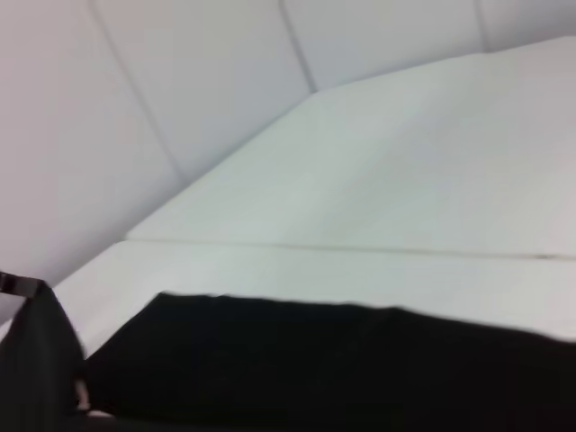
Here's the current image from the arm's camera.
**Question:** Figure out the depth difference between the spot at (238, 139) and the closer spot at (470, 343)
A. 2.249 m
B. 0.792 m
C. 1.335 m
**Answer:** B.

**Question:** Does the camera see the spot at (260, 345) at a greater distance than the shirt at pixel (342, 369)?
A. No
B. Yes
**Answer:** B.

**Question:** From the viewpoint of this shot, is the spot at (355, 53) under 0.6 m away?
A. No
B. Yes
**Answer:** A.

